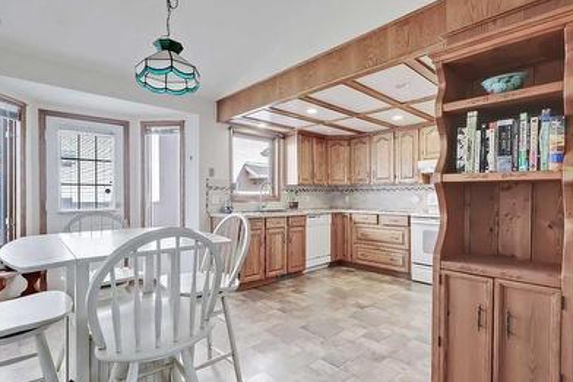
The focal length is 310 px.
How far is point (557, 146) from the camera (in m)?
1.250
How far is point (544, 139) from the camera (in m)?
1.288
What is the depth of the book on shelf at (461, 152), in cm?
154.1
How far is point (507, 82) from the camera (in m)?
1.421
